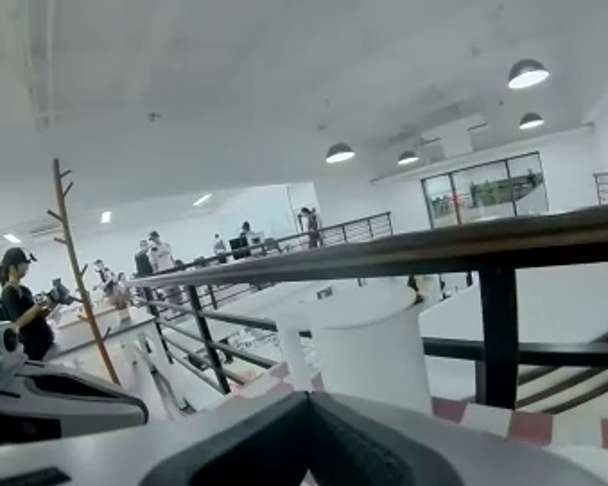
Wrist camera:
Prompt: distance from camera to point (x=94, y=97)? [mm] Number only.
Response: 2817

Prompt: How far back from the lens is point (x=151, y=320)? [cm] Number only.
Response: 178.5

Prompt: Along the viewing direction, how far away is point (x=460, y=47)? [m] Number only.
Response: 3.059

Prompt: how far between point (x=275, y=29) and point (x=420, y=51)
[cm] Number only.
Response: 203.3

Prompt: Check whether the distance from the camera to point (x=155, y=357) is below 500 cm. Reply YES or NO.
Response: YES

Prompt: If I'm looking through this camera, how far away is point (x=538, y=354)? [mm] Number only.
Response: 342

